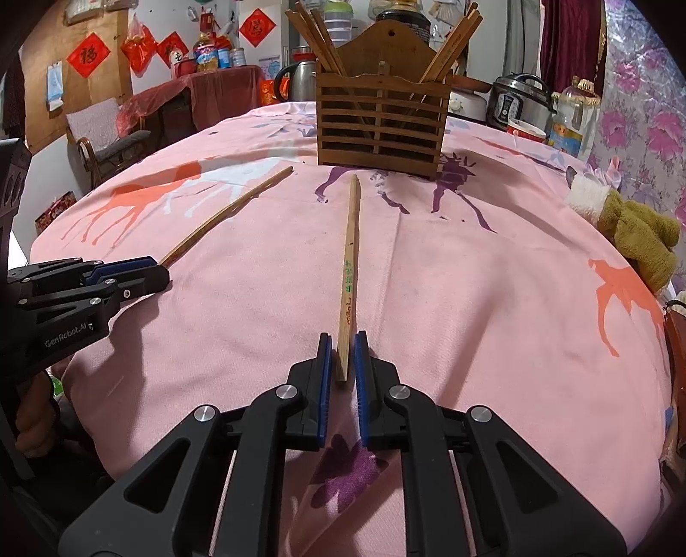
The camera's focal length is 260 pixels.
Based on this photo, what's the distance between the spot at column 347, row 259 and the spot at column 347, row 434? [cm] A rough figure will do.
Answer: 11 centimeters
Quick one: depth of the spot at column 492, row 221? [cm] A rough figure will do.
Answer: 21 centimeters
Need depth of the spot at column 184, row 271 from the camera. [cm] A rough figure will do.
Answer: 16 centimeters
